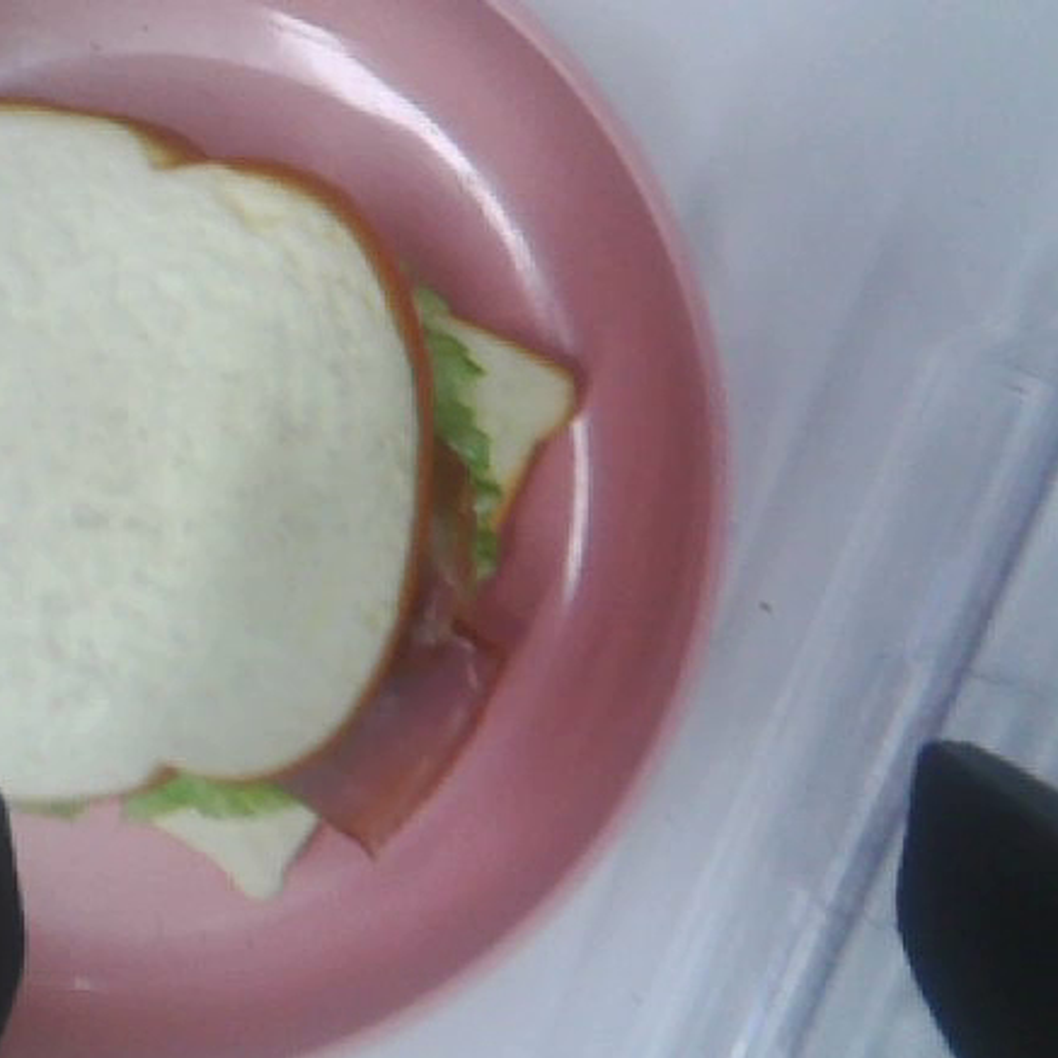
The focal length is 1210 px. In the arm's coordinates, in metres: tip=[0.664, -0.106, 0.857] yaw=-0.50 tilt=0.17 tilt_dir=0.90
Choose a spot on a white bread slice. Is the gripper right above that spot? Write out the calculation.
White bread slice: at (47, 417)
Going straight down, the gripper lands at: (414, 638)
Gap right in the picture: about -0.053 m
Gap up in the picture: about 0.037 m
Picture right, in the arm's axes = (cos(yaw), sin(yaw)) = (cos(-0.50), sin(-0.50)) = (0.878, -0.479)
Picture up, in the arm's axes = (-sin(yaw), cos(yaw)) = (0.479, 0.878)
Move = gap right * picture right + gap up * picture up = -0.053 * (0.878, -0.479) + 0.037 * (0.479, 0.878) = (-0.029, 0.058) m
Target = tip + move = (0.664, -0.106) + (-0.029, 0.058) = (0.635, -0.048) m
Length of the move = sqrt((-0.029)^2 + 0.058^2) = 0.065 m
Lined up (within 0.02 m)? 0.065 >= 0.02, so no
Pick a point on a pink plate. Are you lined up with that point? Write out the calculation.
Pink plate: at (468, 139)
Going straight down, the gripper lands at: (414, 638)
Gap right in the picture: about 0.011 m
Gap up in the picture: about 0.082 m
Picture right, in the arm's axes = (cos(yaw), sin(yaw)) = (cos(-0.50), sin(-0.50)) = (0.878, -0.479)
Picture up, in the arm's axes = (-sin(yaw), cos(yaw)) = (0.479, 0.878)
Move = gap right * picture right + gap up * picture up = 0.011 * (0.878, -0.479) + 0.082 * (0.479, 0.878) = (0.049, 0.067) m
Target = tip + move = (0.664, -0.106) + (0.049, 0.067) = (0.713, -0.039) m
Length of the move = sqrt(0.049^2 + 0.067^2) = 0.083 m
Lined up (within 0.02 m)? 0.083 >= 0.02, so no
